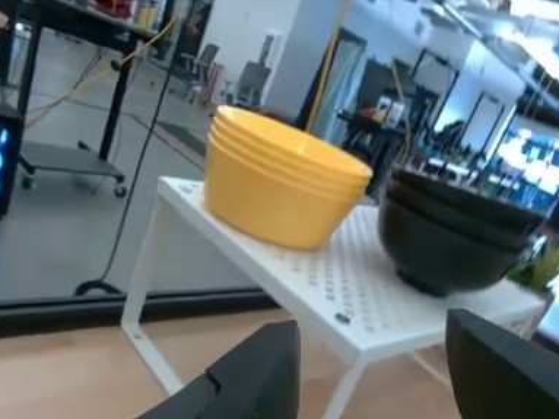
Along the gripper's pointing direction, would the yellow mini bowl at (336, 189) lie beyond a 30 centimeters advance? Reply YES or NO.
NO
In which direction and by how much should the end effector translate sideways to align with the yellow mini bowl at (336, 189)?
0.3 centimeters to the left, more or less.
